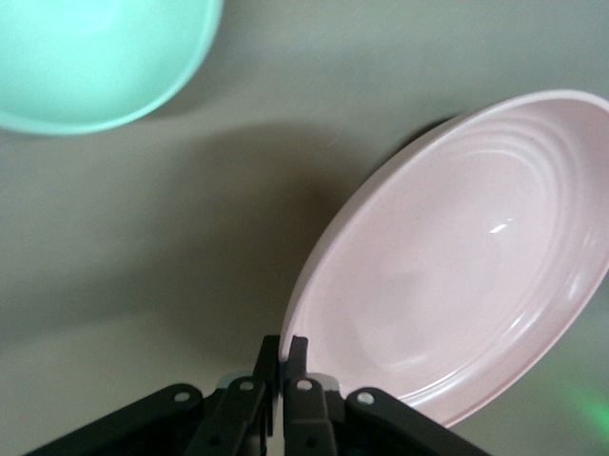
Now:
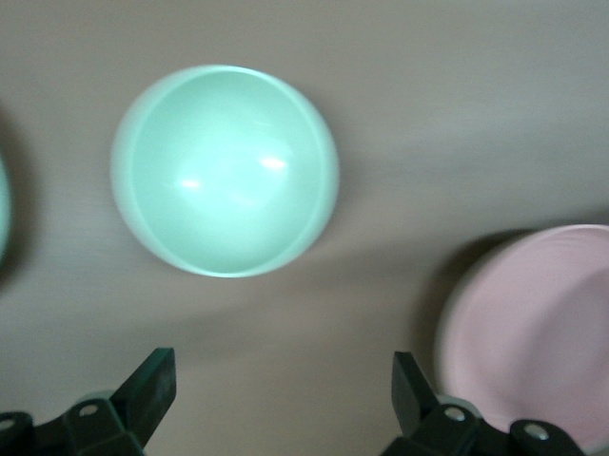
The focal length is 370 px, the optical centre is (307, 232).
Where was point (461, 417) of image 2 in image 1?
on the gripper
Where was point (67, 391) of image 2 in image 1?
out of view
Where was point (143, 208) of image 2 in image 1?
out of view
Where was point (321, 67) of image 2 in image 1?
out of view
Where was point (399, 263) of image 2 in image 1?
[301, 134]
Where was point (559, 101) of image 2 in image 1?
out of view
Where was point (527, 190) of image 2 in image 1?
[450, 57]
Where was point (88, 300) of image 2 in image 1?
out of view
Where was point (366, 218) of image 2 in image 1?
[263, 69]
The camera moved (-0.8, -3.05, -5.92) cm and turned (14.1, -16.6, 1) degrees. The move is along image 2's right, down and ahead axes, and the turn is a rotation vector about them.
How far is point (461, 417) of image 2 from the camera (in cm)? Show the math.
Same point in image 1: it moves with the camera, so can't triangulate
Depth by eye ~ 10.3 cm
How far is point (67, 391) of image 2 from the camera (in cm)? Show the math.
Same point in image 1: out of view, so can't triangulate
Depth by eye ~ 29.3 cm
